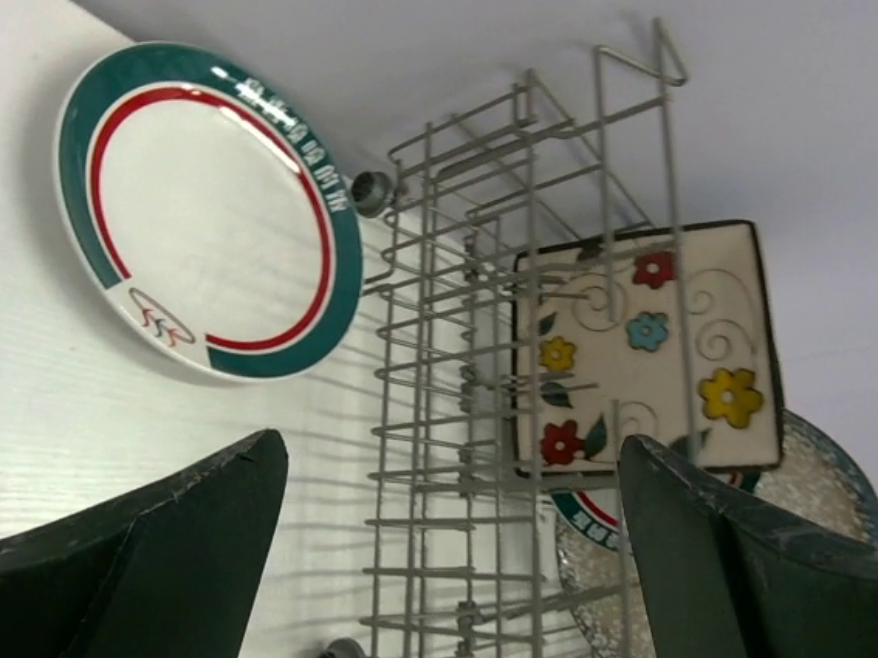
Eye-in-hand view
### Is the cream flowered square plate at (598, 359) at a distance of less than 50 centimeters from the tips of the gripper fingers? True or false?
true

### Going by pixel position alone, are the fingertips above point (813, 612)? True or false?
True.

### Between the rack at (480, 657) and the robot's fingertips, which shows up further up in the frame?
The robot's fingertips are further up in the frame.

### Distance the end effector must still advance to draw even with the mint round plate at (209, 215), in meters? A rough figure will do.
0.22 meters.

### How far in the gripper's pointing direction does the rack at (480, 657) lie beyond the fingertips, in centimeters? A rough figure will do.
About 6 centimeters, forward only.

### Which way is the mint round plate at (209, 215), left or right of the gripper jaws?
Confirmed: left.

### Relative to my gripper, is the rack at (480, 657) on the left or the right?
Pretty sure it's right.

